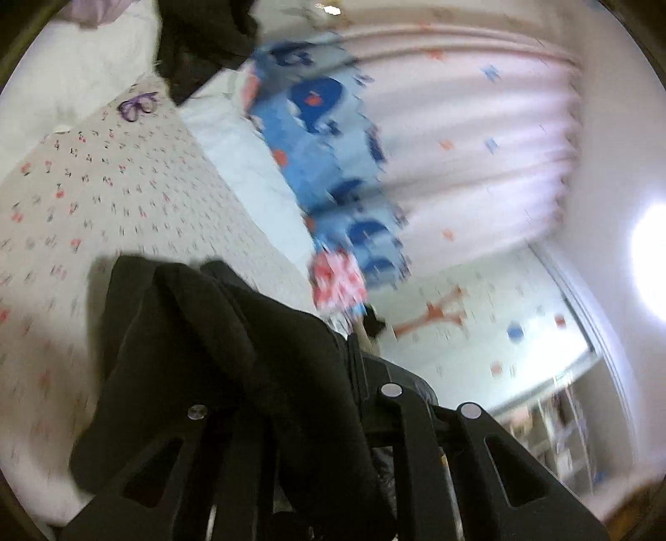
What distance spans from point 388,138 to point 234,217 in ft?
2.684

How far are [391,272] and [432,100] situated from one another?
118.4 cm

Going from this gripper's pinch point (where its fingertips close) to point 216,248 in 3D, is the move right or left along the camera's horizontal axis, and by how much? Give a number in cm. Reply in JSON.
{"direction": "left", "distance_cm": 24.4}

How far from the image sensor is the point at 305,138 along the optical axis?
0.970 meters

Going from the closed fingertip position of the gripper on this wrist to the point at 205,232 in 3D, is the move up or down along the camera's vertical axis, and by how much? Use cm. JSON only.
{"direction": "up", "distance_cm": 13.5}

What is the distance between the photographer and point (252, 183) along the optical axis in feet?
2.478

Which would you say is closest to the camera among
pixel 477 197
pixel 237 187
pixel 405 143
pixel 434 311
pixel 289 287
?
pixel 237 187

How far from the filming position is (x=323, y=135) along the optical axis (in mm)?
980

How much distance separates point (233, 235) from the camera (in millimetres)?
598

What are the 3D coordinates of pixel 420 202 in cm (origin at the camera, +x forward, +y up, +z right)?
(125.9, 40.9, 45.6)

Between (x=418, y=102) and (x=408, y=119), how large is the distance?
0.098 m

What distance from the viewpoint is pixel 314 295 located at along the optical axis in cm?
111.9

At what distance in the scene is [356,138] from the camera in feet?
3.356

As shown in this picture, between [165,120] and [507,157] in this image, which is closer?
[165,120]

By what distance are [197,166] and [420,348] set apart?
1852mm

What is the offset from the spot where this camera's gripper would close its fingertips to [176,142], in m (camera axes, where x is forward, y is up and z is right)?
(0.291, 0.333, -0.337)

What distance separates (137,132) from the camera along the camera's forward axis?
0.300 m

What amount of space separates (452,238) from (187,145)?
5.282 feet

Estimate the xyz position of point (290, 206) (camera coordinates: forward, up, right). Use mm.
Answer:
(1003, 299, -173)

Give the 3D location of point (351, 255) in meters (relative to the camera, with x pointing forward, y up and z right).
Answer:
(1.414, 0.139, 0.099)

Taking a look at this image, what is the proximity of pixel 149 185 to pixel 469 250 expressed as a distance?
6.323 ft

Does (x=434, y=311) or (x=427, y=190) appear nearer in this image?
(x=427, y=190)

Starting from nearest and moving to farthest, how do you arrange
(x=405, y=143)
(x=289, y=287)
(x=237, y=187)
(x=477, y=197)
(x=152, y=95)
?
(x=152, y=95) → (x=237, y=187) → (x=289, y=287) → (x=405, y=143) → (x=477, y=197)

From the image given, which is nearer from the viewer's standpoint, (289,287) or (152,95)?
(152,95)

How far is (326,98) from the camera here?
0.837 meters

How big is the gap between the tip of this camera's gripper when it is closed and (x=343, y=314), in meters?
1.216

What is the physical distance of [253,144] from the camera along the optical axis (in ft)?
2.642
